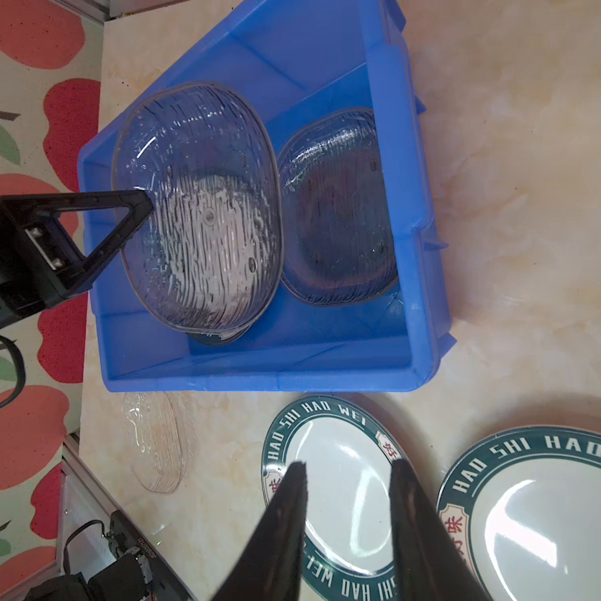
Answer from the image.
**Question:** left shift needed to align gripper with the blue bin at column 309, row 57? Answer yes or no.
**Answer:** Yes.

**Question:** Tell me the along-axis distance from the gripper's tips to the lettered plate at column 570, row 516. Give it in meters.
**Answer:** Approx. 0.069 meters.

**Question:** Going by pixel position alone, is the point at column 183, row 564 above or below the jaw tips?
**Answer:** The point at column 183, row 564 appears below the jaw tips in the image.

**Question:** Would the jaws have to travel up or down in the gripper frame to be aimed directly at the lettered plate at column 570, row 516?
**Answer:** To aim directly at the lettered plate at column 570, row 516, the end effector must shift, in its own frame, down.

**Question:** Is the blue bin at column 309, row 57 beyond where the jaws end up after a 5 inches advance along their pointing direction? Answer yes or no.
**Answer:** Yes.

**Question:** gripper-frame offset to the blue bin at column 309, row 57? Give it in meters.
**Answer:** Using the gripper's own axes, the move from the fingertips to the blue bin at column 309, row 57 is 0.025 meters left, 0.119 meters up and 0.250 meters forward.

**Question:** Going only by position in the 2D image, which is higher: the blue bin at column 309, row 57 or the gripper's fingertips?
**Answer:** In the 2D image, the blue bin at column 309, row 57 appears higher than the gripper's fingertips.

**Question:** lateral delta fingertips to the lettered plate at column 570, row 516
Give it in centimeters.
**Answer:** 14.7 centimeters right to line up with the lettered plate at column 570, row 516.

